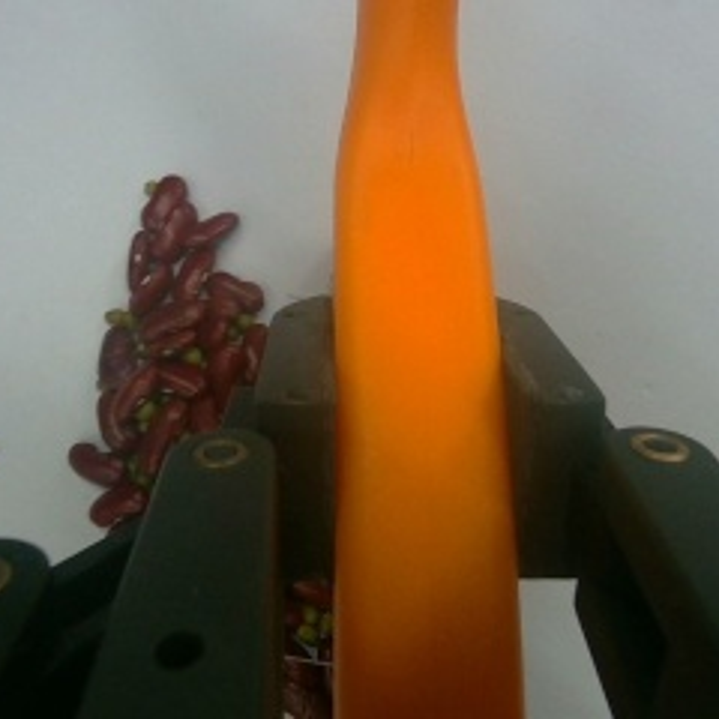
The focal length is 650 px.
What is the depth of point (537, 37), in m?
0.19
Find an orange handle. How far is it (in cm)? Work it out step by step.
Location: (426, 531)
Edges: (337, 360), (499, 359)
Span in the image = √((499 - 337)² + (360 - 359)²) = 162 px
Physical span ≈ 2.0 cm
Depth = focal length · physical span / span in the image = 650 · 2.0 / 162 = 8.0 cm
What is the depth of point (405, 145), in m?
0.08
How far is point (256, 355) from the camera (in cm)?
15.4
